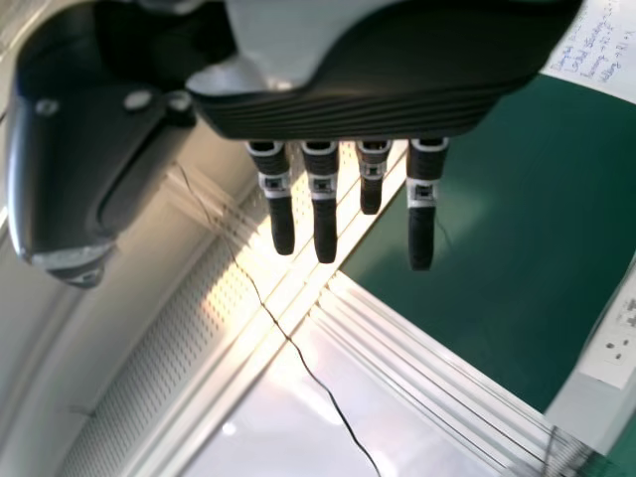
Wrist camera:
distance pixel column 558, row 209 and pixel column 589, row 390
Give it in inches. 12.9 inches
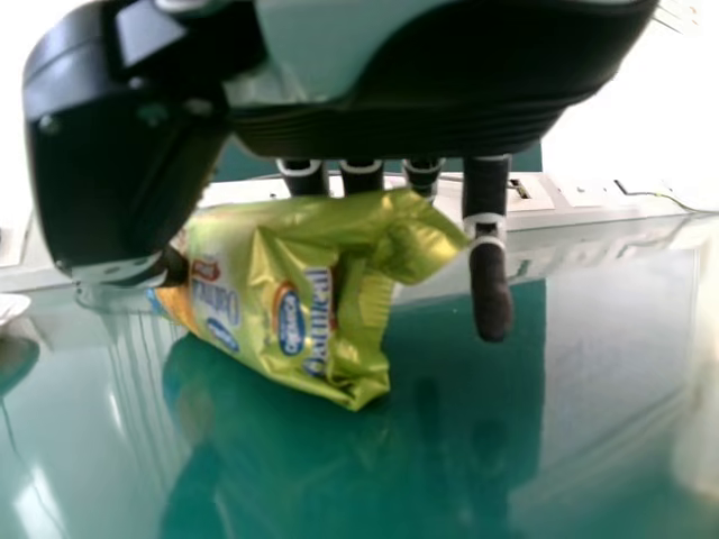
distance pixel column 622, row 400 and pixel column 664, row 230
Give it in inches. 23.4 inches
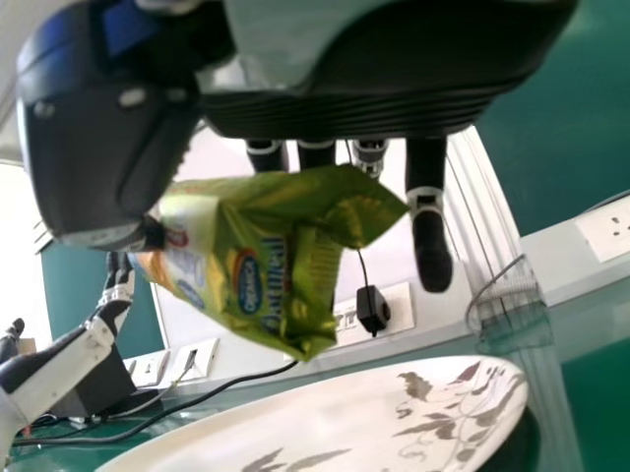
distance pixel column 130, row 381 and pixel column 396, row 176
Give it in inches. 23.1 inches
